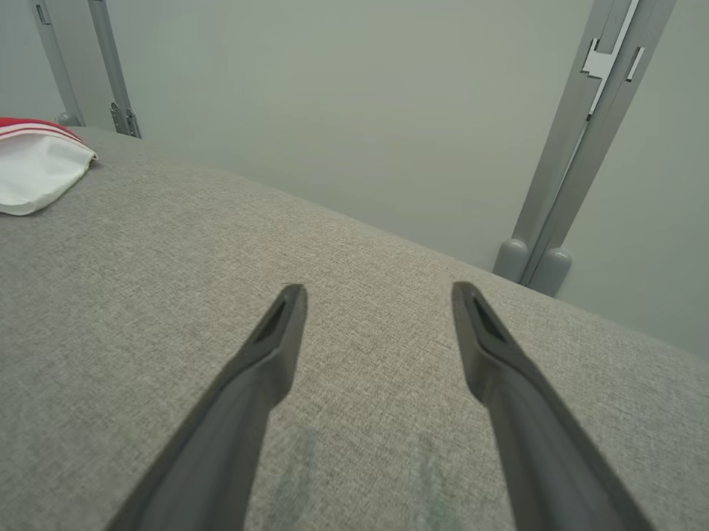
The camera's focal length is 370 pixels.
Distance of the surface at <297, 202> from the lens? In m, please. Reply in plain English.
The surface at <297, 202> is at a depth of 0.314 meters.
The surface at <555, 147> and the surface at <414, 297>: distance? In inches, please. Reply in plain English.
The surface at <555, 147> and the surface at <414, 297> sit about 13.7 inches from each other.
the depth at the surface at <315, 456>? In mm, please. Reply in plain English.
From the viewpoint of this photo, the surface at <315, 456> is 134 millimeters away.
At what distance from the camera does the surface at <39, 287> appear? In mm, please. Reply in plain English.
In camera coordinates, the surface at <39, 287> has a depth of 197 millimeters.
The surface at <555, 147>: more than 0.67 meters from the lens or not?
no
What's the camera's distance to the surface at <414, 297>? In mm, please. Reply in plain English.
The surface at <414, 297> lies at roughly 217 millimeters from the camera.
